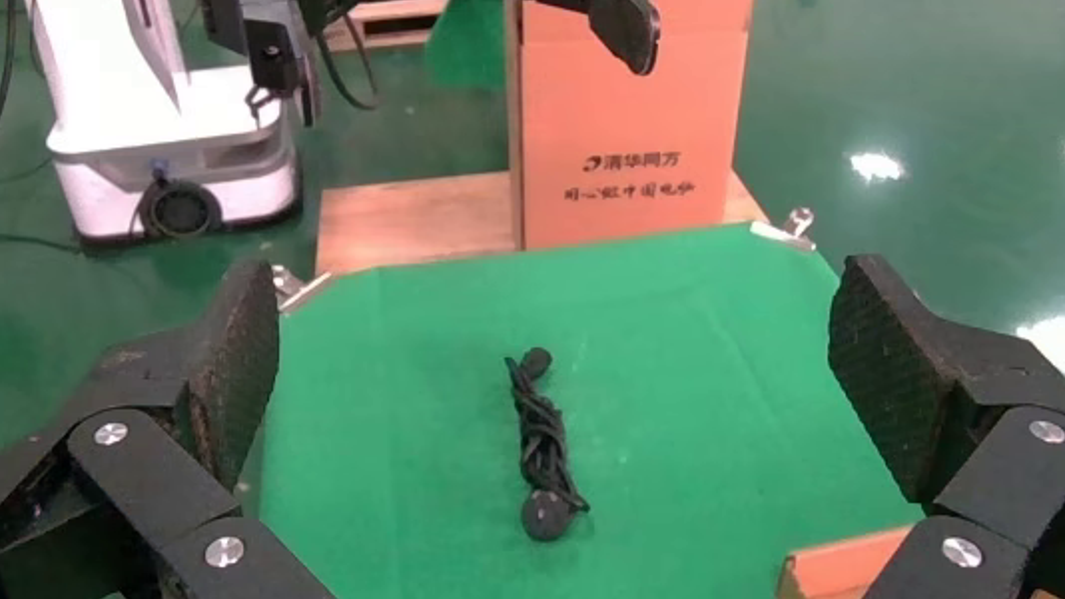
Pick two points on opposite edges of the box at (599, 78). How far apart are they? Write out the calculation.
Real span ~ 40.7 cm
Edges: (509, 78), (740, 78)
Span in pixels = 740 - 509 = 231 px
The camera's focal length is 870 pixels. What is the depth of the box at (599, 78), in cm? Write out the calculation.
Depth = focal length * real span / span in pixels = 870 * 40.7 / 231 = 153.3 cm
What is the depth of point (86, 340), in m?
1.91
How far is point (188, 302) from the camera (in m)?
2.01
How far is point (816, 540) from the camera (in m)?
0.65
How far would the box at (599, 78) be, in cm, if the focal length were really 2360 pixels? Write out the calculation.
Depth = focal length * real span / span in pixels = 2360 * 40.7 / 231 = 415.8 cm
